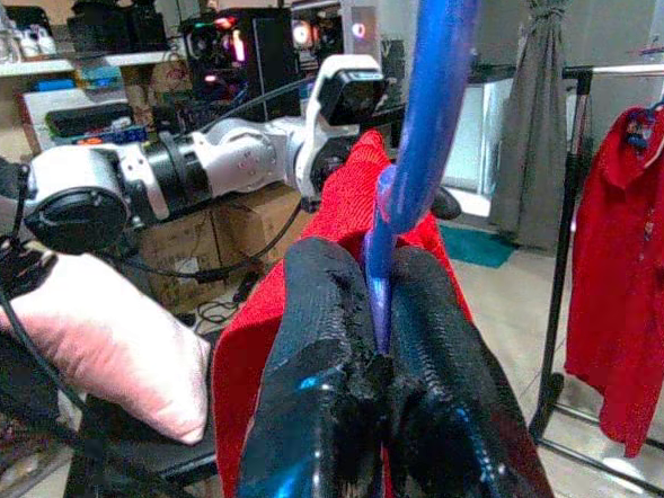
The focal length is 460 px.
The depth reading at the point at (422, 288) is 75mm.
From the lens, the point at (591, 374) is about 1012mm away.
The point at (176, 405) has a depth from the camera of 825mm.
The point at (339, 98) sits 348mm from the camera.
